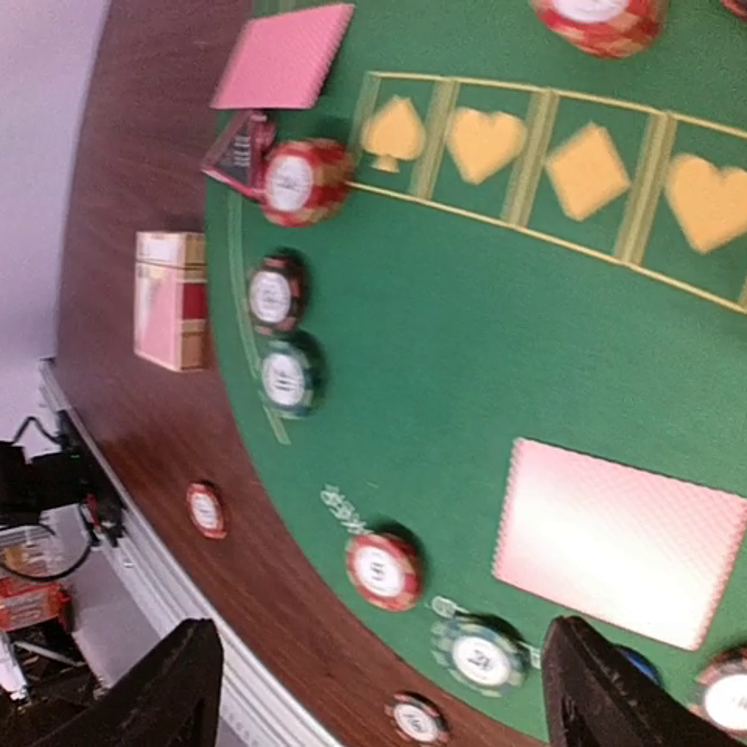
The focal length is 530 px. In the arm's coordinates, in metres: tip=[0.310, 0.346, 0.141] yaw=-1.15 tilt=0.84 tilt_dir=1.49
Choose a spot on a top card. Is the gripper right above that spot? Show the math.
Top card: pixel (626, 545)
Spot straight below the gripper: (603, 506)
Error right in the picture ≈ 0.010 m
Error up in the picture ≈ -0.014 m
Picture right, in the arm's axes = (cos(yaw), sin(yaw)) = (cos(-1.15), sin(-1.15)) = (0.408, -0.913)
Picture up, in the arm's axes = (-sin(yaw), cos(yaw)) = (0.913, 0.408)
Move = error right · picture right + error up · picture up = 0.010 · (0.408, -0.913) + (-0.014) · (0.913, 0.408) = (-0.009, -0.015) m
New position = tip + move = (0.310, 0.346) + (-0.009, -0.015) = (0.301, 0.331) m
Length of the move = √((-0.009)² + (-0.015)²) = 0.017 m
Lined up (within 0.02 m)? 0.017 < 0.02, so yes
